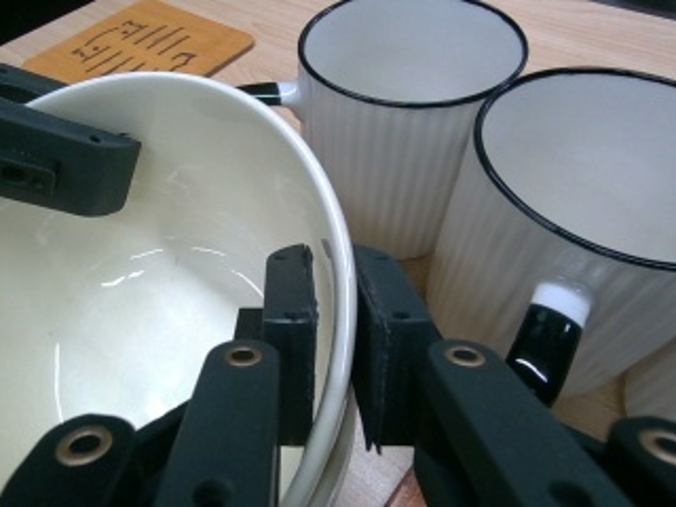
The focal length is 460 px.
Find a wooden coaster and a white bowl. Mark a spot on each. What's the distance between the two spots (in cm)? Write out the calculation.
Wooden coaster: pixel (153, 36), depth ~ 38.1 cm
White bowl: pixel (32, 315), depth ~ 14.0 cm
Difference across the image ~ 20.3 cm
Depth difference = 38.1 - 14.0 = 24.1 cm
Total distance = sqrt(difference across the image**2 + depth difference**2) = sqrt(20.3**2 + 24.1**2) = 31.5 cm
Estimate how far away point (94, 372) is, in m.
0.150
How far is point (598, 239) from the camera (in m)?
0.177
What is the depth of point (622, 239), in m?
0.169
